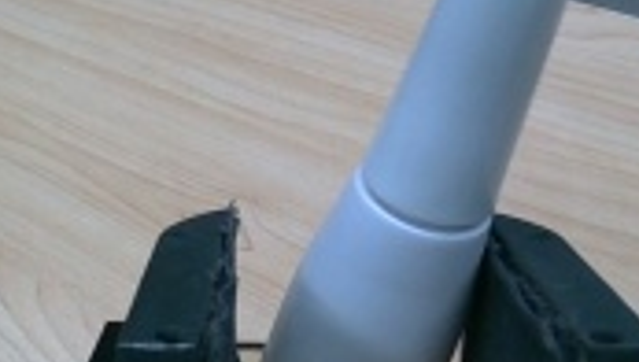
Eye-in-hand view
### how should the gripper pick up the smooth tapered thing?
close both fingers gently around its wider part so it doesn't slip.

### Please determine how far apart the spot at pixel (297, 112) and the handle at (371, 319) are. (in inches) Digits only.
9.6

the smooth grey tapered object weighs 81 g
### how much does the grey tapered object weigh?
81 g

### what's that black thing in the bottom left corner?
a gripper finger

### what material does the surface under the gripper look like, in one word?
wood

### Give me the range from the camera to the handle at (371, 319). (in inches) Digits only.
3.4

